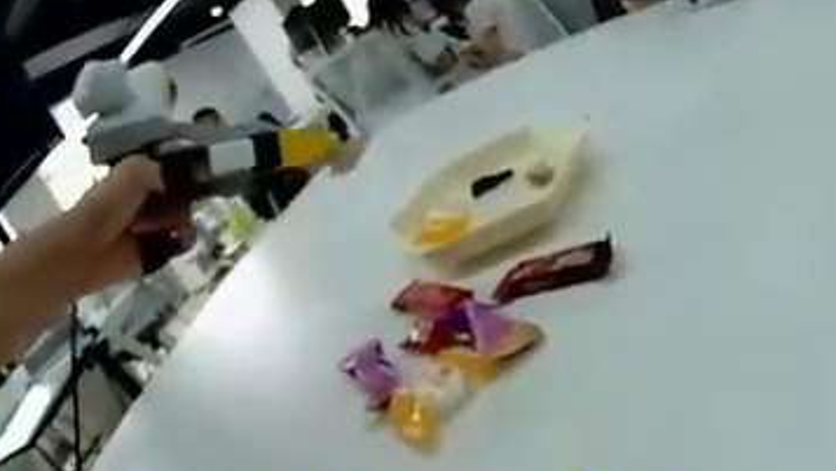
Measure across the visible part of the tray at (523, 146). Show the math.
Actual size: about 18.8 cm
Edge pixels: (406, 240), (581, 152)
Apparent size = sqrt((581 - 406)^2 + (240 - 152)^2) = 196 px
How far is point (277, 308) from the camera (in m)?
0.60
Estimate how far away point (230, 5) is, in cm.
467.2
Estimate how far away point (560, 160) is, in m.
0.47
